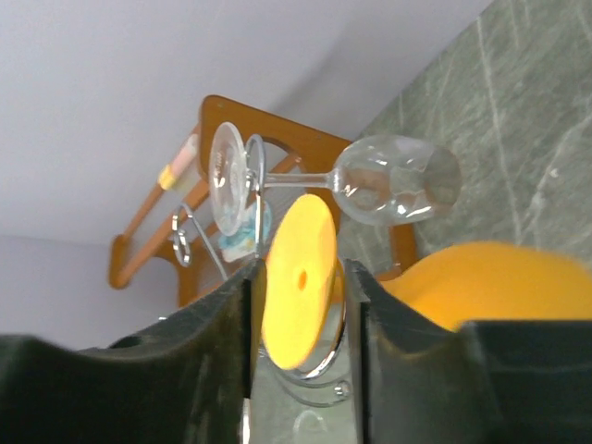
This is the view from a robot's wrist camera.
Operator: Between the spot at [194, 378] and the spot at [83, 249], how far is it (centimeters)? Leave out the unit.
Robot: 94.4
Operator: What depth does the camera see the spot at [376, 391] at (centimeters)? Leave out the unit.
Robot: 7.6
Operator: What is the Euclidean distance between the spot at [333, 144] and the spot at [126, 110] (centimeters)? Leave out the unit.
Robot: 31.9
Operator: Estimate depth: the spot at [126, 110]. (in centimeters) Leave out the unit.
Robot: 60.9
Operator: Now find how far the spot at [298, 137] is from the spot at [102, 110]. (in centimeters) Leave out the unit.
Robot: 31.3
